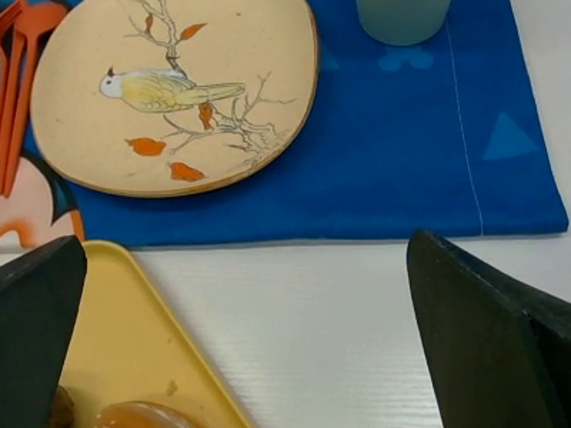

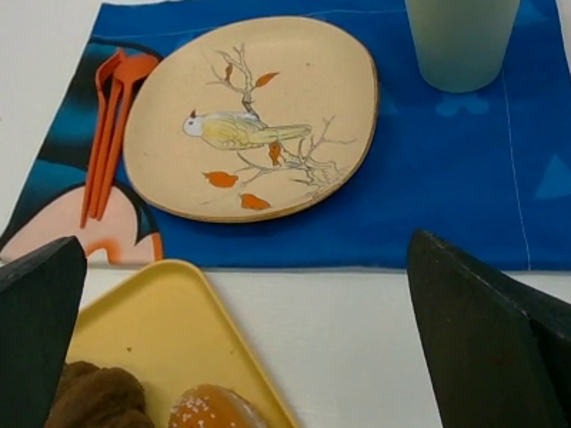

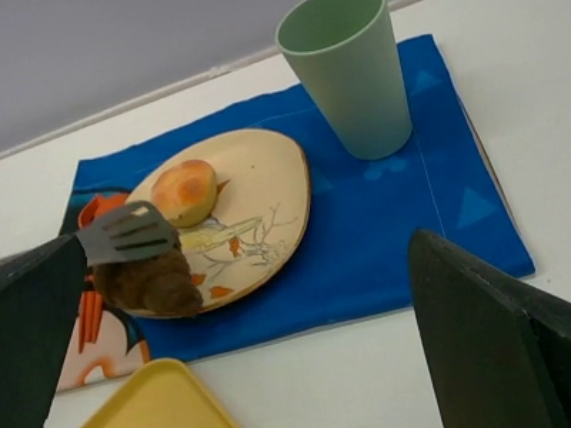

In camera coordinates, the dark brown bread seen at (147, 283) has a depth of 15.8 inches.
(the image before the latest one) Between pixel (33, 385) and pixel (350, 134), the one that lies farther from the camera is pixel (350, 134).
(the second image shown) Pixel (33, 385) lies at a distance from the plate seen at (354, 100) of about 13.1 inches.
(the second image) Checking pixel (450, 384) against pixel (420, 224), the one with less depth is pixel (450, 384).
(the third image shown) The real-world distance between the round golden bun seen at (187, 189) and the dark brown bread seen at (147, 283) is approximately 4.4 inches.
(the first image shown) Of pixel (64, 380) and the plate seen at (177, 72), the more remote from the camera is the plate seen at (177, 72).
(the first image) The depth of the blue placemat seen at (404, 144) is 13.7 inches.
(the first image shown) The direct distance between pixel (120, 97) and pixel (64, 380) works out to 7.3 inches.
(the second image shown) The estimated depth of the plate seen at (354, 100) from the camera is 16.2 inches.
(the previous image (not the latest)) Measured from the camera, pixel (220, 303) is 14.1 inches away.
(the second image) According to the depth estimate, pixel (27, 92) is 20.8 inches from the camera.
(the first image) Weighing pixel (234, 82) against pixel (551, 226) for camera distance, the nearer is pixel (551, 226).
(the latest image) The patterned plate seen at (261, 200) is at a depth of 19.2 inches.
